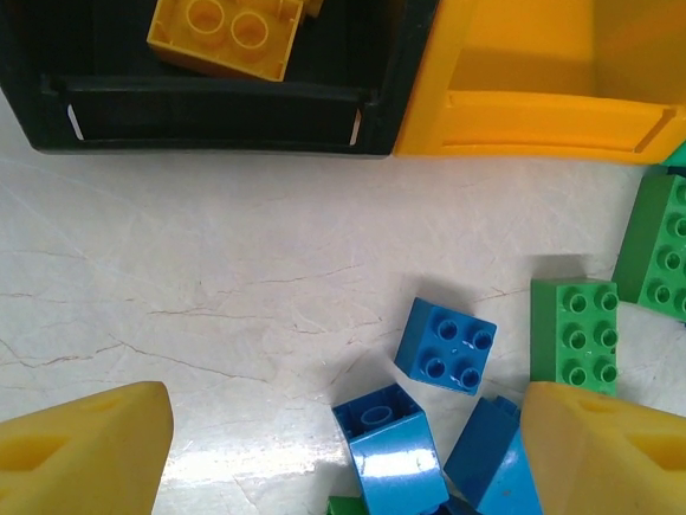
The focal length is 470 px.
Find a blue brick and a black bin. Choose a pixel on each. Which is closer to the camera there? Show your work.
Blue brick: pixel (442, 352), depth ~ 19.1 cm
Black bin: pixel (62, 14), depth ~ 14.7 cm
Compare the depths: 14.7 < 19.1
Closer to the camera: black bin
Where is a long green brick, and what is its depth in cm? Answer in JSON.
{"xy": [672, 231], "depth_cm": 21.1}
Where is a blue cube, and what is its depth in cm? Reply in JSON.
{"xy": [487, 462], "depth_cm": 19.0}
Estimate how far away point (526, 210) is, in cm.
21.9
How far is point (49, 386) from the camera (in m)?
0.177
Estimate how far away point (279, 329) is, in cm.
19.5
